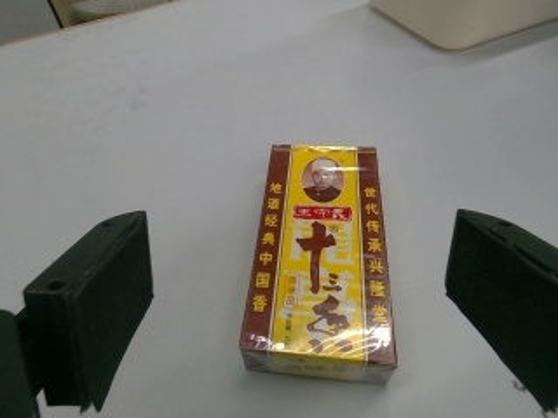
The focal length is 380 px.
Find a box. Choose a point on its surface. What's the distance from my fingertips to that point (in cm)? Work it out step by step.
Where the fingertips would meet: pixel (291, 234), depth ≈ 11.4 cm
Box: pixel (318, 324), depth ≈ 14.8 cm
Ahead = object depth - fingertip depth = 14.8 - 11.4 = 3.4 cm
Right of the fingertips ≈ 1.4 cm
Down from the fingertips ≈ 3.8 cm
Distance = √(ahead² + right² + down²) = √(3.4² + 1.4² + 3.8²) = 5.3 cm
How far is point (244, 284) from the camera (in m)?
0.189
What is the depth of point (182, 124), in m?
0.277
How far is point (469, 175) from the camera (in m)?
0.224
